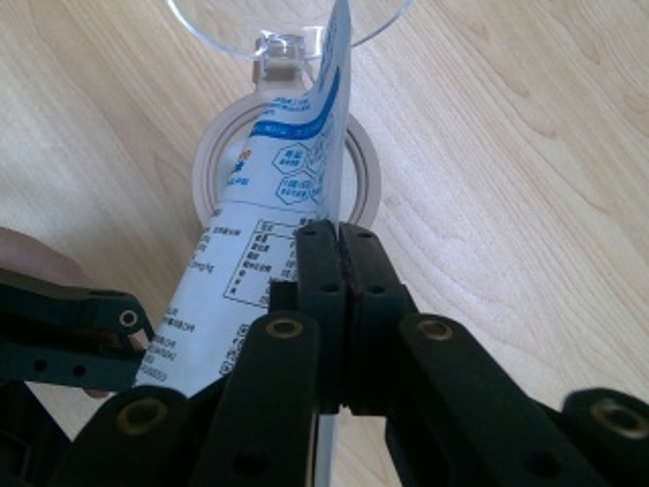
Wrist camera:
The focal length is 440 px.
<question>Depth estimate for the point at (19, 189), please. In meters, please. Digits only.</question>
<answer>0.246</answer>
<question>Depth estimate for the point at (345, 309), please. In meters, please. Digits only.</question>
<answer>0.084</answer>
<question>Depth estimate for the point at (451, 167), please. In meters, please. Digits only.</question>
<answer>0.293</answer>
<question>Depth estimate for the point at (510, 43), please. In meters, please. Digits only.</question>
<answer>0.301</answer>
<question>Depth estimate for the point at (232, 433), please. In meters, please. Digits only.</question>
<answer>0.051</answer>
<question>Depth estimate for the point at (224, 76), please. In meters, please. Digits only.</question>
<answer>0.267</answer>
